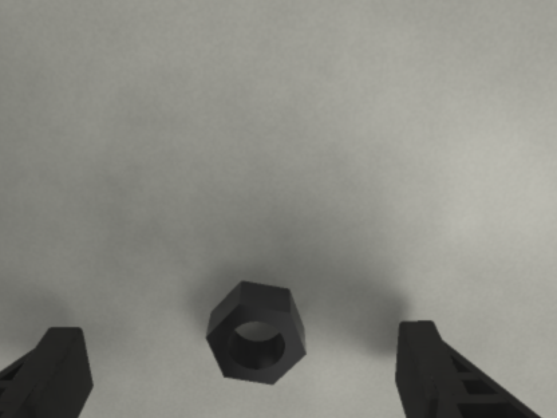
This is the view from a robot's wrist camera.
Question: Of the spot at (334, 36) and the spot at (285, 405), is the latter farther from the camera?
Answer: Yep

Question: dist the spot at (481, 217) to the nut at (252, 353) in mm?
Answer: 59

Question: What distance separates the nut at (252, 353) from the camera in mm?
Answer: 119

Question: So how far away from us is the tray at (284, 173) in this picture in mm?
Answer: 108

